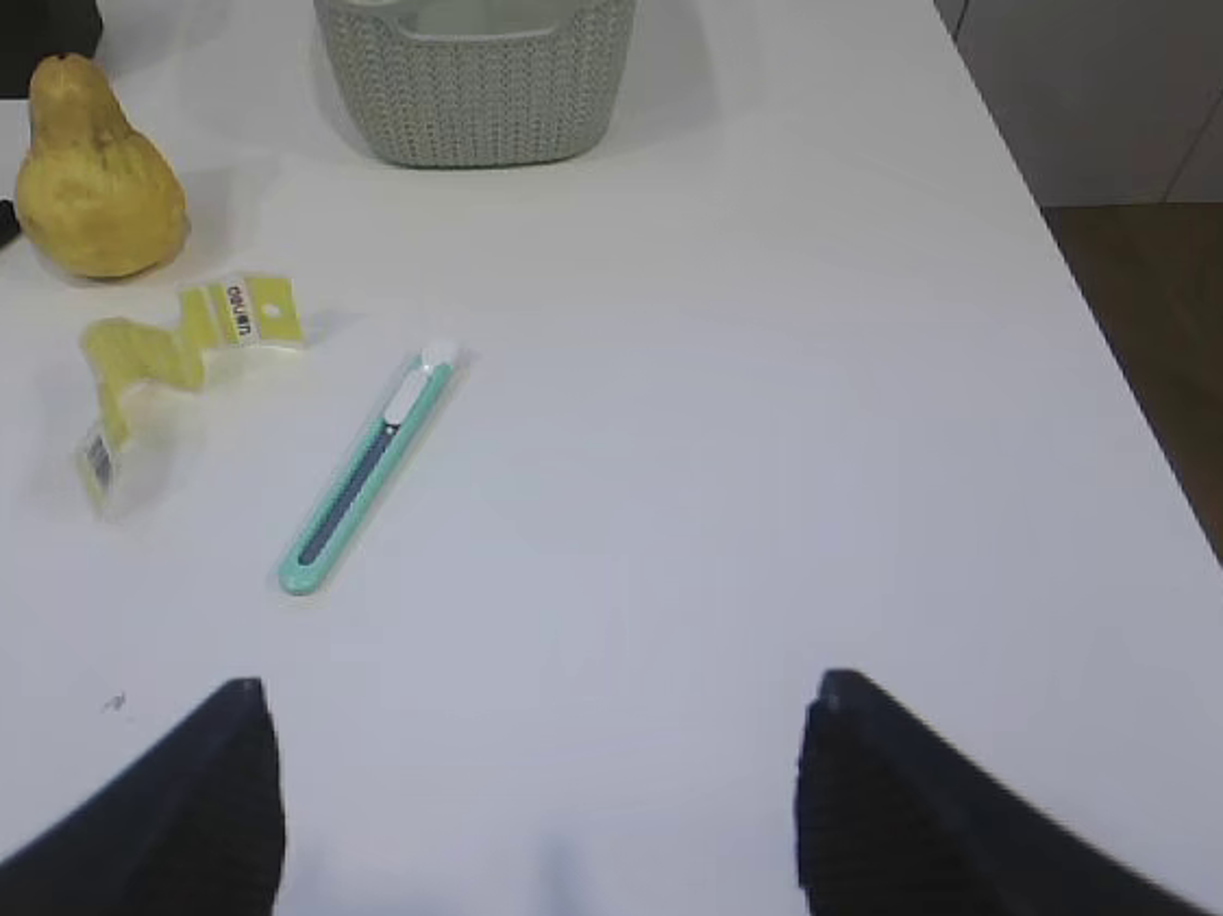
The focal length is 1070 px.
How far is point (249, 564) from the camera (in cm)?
38.8
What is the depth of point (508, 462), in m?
0.417
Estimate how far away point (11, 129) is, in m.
0.546
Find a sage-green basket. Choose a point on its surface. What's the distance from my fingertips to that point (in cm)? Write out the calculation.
Where the fingertips would meet: pixel (534, 706), depth ≈ 12.1 cm
Sage-green basket: pixel (449, 81), depth ≈ 47.9 cm
Forward = object depth - fingertip depth = 47.9 - 12.1 = 35.8 cm
Right of the fingertips ≈ -4.1 cm
Down from the fingertips ≈ -20.5 cm
Straight-line distance = √(forward² + right² + down²) = √(35.8² + (-4.1)² + (-20.5)²) = 41.5 cm
